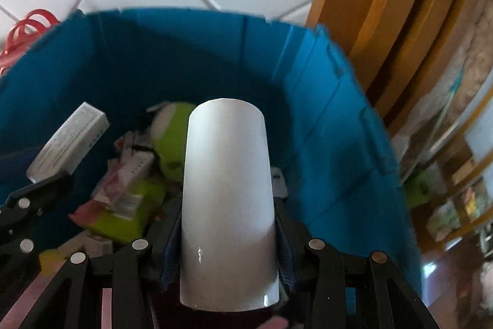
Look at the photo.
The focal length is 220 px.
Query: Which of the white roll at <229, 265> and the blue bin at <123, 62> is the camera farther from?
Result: The blue bin.
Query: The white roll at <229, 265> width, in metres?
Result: Approx. 0.041 m.
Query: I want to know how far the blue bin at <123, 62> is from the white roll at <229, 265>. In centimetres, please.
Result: Approx. 35.6 cm.
